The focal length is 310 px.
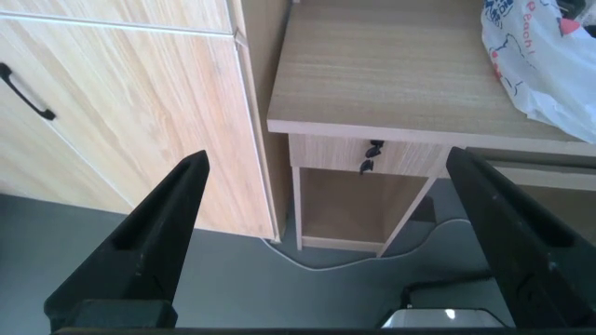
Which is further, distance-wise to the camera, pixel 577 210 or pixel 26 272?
pixel 26 272

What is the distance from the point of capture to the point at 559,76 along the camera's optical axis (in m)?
0.404

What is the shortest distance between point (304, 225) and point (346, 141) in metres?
0.526

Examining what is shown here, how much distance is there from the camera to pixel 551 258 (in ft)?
0.253

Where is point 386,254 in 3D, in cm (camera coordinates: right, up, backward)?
(31.1, -27.3, -104.5)

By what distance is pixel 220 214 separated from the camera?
2.895 ft

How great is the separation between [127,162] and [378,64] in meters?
0.578

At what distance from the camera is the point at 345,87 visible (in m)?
0.487

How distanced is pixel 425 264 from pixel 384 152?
2.230ft

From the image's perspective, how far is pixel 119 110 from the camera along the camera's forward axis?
0.546 meters

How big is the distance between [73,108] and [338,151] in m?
0.488

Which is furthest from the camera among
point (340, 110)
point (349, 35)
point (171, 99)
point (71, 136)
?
point (71, 136)

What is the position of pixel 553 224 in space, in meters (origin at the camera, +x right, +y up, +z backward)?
(0.074, -0.014, -0.087)

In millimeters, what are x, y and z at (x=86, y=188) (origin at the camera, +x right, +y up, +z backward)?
(-611, -42, -901)

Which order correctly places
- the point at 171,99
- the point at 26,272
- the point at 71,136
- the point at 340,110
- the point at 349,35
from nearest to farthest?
the point at 340,110 < the point at 171,99 < the point at 349,35 < the point at 71,136 < the point at 26,272

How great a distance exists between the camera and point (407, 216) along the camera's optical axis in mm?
749

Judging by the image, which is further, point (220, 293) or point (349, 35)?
point (220, 293)

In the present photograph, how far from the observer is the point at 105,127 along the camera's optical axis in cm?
59.9

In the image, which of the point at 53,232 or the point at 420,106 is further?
the point at 53,232

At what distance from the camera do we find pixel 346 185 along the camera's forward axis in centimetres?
105.0

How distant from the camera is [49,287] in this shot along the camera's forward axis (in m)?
1.014

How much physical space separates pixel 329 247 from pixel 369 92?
26.56 inches

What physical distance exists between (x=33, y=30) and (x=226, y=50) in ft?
0.900
